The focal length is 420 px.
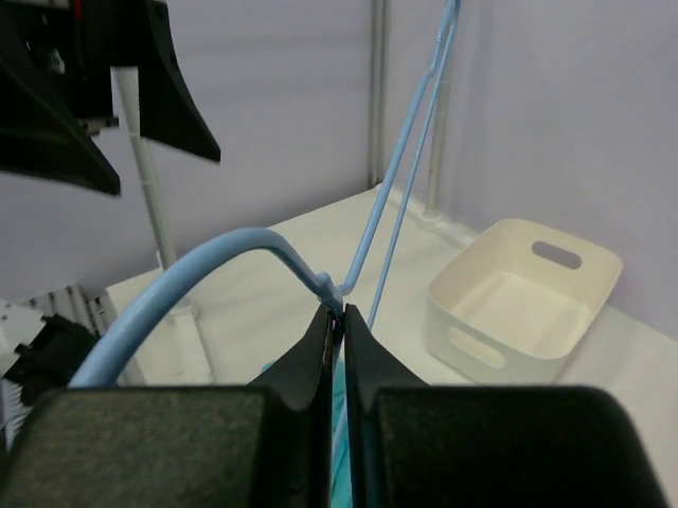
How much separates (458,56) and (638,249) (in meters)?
0.46

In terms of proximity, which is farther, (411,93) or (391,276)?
(411,93)

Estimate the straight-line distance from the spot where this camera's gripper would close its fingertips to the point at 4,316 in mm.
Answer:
484

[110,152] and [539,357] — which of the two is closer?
[539,357]

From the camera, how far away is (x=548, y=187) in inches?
28.67

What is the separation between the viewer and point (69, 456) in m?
0.03

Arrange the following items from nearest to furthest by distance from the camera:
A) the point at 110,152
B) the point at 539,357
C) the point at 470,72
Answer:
the point at 539,357 → the point at 110,152 → the point at 470,72

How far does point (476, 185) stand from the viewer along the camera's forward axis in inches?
33.80

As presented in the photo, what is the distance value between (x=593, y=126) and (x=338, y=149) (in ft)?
1.80

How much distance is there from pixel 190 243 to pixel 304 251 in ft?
0.83

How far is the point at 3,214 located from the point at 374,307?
622 mm

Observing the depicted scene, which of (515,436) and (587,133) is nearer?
(515,436)

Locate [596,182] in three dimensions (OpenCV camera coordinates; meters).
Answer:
(0.405, -0.121, 0.656)

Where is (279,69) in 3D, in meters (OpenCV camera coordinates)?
(-0.127, -0.374, 0.815)

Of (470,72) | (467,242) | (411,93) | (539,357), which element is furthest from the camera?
(411,93)

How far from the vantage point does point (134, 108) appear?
0.50 metres

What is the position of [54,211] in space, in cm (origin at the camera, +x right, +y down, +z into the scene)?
(-49.5, -8.1, 70.3)

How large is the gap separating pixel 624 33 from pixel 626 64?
0.128 feet

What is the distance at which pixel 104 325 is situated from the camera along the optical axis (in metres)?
0.72

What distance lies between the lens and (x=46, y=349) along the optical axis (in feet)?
1.52

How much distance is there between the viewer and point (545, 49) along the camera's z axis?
642mm

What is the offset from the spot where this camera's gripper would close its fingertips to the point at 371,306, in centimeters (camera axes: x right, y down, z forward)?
(5.1, 6.4, 57.5)

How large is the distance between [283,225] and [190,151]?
62.9 centimetres

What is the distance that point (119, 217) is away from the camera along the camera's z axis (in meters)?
0.77

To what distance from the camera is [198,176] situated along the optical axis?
0.83 metres

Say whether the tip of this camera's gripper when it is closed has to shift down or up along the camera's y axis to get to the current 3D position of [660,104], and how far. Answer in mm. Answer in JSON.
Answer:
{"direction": "up", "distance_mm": 226}

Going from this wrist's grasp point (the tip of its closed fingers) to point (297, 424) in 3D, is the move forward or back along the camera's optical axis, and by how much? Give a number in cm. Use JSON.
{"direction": "back", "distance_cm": 10.6}
